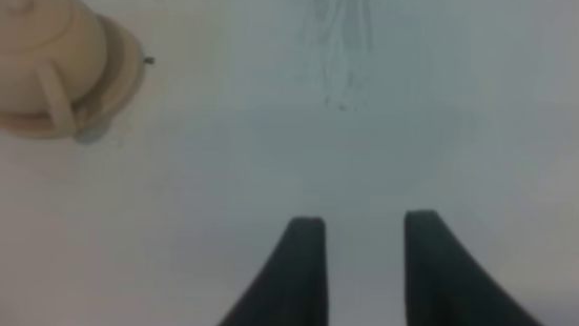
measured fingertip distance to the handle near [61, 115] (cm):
31.3
